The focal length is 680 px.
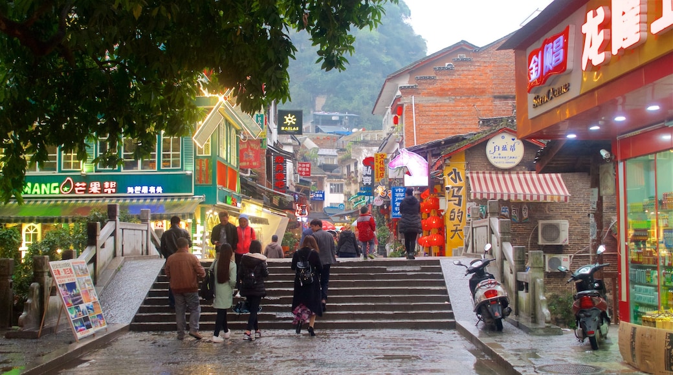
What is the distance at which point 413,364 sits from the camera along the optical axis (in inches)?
362

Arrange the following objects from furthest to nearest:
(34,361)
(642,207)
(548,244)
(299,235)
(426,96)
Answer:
(299,235)
(426,96)
(548,244)
(642,207)
(34,361)

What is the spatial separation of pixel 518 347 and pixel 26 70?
7.97 m

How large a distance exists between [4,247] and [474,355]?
1115 cm

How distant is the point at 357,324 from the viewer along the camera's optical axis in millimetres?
13422

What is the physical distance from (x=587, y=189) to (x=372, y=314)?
47.2 ft

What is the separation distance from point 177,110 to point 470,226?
363 inches

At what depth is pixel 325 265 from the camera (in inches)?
539

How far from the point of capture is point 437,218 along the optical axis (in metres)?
27.2

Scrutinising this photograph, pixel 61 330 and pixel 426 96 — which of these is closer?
pixel 61 330

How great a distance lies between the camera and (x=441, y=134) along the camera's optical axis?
36719 millimetres

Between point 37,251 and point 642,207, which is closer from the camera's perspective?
point 642,207

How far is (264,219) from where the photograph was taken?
34344mm

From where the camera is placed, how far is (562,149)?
43.0 ft

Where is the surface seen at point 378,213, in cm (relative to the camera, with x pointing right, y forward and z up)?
(267, 4300, -161)

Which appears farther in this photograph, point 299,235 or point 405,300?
point 299,235

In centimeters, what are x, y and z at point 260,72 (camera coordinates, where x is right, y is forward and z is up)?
(-99, 893, 151)

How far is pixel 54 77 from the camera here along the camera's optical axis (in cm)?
1015

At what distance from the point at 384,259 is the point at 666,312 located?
31.7ft

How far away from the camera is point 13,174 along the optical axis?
978 centimetres

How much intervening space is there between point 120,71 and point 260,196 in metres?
27.0

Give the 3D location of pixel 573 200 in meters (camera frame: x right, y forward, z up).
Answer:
(8.62, 24.84, -0.46)

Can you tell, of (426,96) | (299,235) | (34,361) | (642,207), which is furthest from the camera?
(299,235)
